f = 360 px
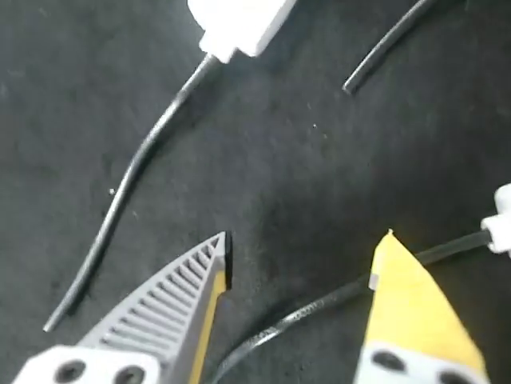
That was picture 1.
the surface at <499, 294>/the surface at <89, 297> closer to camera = the surface at <499, 294>
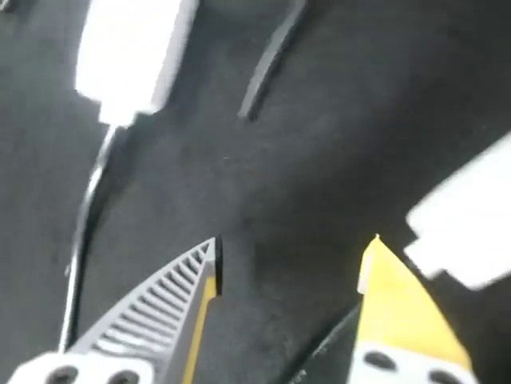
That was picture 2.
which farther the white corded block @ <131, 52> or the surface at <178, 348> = the white corded block @ <131, 52>
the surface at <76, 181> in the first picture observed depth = 0.166 m
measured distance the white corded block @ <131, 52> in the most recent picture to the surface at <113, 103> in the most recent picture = 0.023 m
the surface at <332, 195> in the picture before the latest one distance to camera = 0.147 m
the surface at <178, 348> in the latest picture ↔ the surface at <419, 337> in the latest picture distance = 0.057 m
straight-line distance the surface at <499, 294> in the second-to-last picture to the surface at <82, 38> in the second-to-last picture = 0.201 m
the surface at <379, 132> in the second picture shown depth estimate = 0.141 m
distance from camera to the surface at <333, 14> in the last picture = 0.141 m
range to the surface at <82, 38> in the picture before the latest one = 0.161 m
